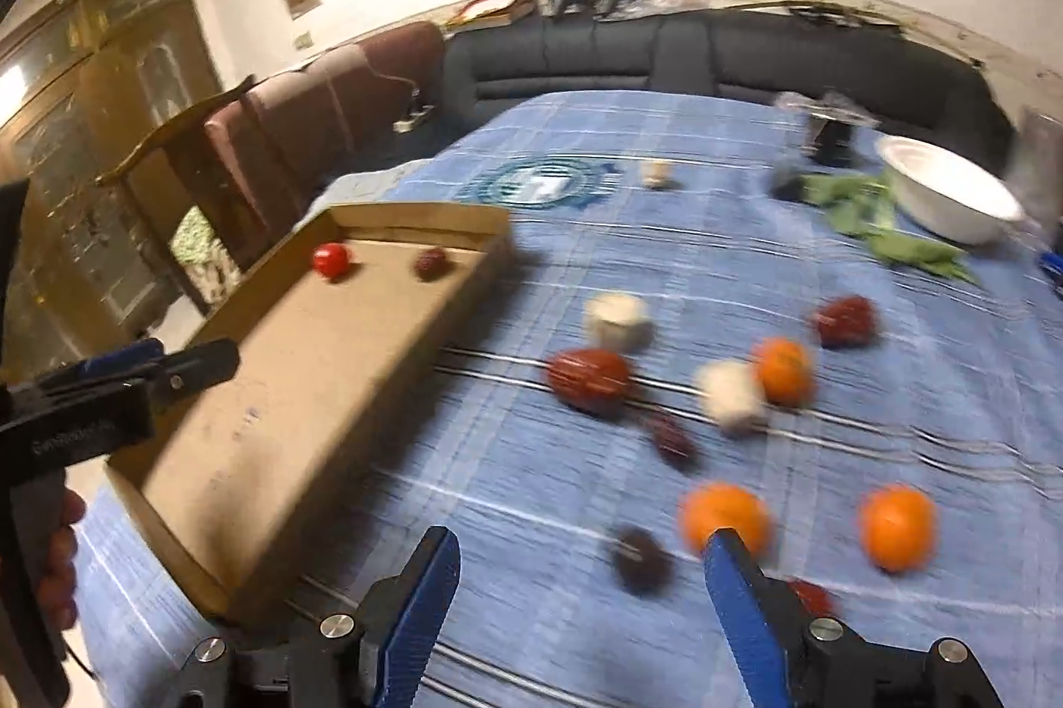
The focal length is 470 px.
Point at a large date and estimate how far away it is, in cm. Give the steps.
Pixel: (589, 378)
Opposite edges: (546, 371), (634, 390)
Apparent size = √((634 − 546)² + (390 − 371)²) = 90 px
Real size ≈ 4.4 cm
Depth = focal length × real size ÷ apparent size = 470 × 4.4 ÷ 90 = 23.0 cm
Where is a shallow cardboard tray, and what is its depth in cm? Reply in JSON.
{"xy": [202, 560], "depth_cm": 19.1}
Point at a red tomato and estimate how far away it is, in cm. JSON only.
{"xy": [331, 258], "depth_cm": 31.2}
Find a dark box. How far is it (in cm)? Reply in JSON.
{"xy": [831, 136], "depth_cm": 35.3}
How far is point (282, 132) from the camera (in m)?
0.995
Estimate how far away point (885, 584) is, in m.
0.154
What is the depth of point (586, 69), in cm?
108.5
